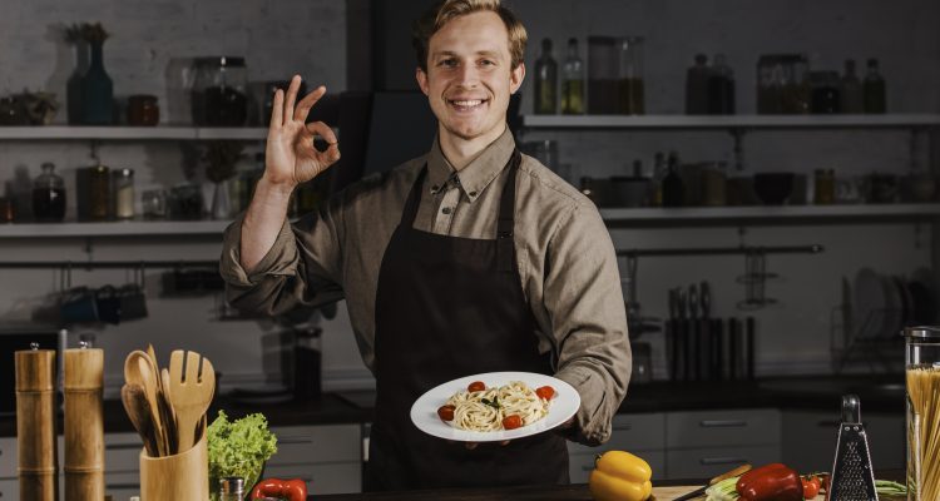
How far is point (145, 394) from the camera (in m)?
1.675
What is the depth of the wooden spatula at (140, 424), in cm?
170.5
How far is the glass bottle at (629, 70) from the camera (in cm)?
516.8
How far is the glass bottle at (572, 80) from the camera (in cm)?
512.5
